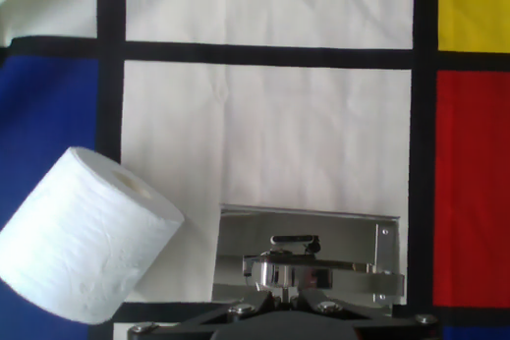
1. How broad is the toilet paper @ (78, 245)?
Best guess: 111 millimeters.
